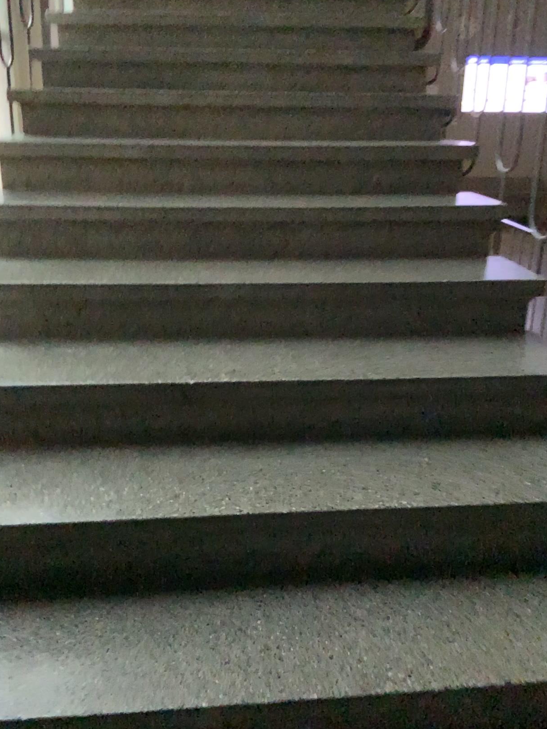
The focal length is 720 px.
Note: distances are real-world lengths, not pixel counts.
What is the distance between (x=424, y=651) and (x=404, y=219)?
1317mm

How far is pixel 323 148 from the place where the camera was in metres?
2.46

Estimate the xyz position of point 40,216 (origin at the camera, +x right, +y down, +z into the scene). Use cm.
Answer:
(-69, -44, 209)

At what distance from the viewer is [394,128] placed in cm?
263

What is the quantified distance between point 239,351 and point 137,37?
6.61 feet

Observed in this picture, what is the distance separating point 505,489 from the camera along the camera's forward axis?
4.99 feet

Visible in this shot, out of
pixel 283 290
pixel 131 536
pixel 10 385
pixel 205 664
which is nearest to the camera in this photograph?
pixel 205 664

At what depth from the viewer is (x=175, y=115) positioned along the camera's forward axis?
265 centimetres

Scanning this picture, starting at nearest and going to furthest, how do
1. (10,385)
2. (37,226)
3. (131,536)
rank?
(131,536) → (10,385) → (37,226)

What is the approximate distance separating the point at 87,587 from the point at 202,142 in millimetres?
1602

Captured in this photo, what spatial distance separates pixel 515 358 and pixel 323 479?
630 mm

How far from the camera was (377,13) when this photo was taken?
3.29 meters

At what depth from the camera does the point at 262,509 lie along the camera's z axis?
143 centimetres

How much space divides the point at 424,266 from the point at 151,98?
133 cm

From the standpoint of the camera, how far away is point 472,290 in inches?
76.8

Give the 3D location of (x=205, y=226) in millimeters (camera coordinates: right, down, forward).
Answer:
(-203, -413, 2137)

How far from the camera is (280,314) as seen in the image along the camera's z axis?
1.94 metres

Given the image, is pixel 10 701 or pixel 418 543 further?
pixel 418 543

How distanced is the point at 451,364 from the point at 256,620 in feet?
2.57

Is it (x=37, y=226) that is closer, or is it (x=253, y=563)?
(x=253, y=563)

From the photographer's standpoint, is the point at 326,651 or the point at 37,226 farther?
the point at 37,226

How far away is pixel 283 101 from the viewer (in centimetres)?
277

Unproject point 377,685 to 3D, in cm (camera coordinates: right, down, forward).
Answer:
(17, 53, 121)
